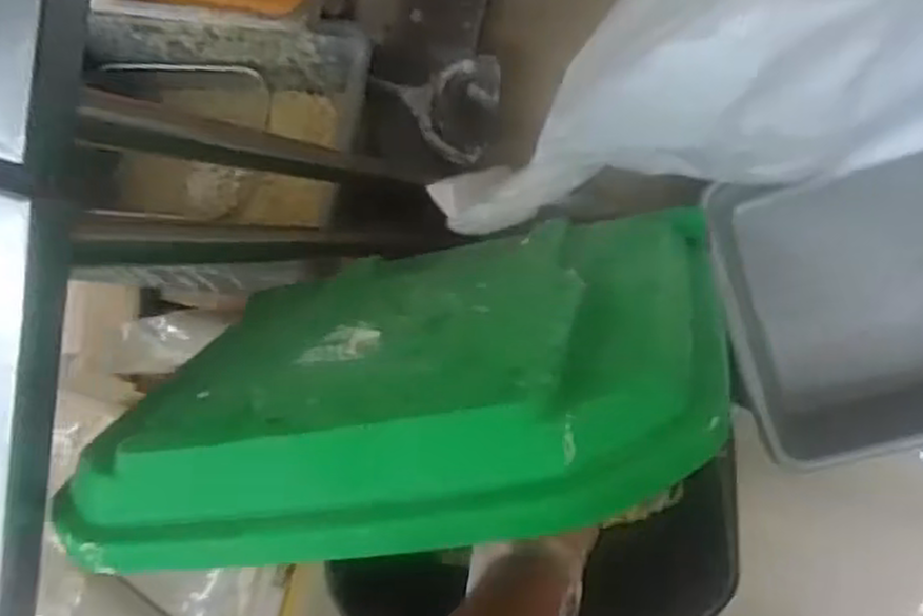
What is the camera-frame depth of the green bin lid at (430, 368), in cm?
49.8
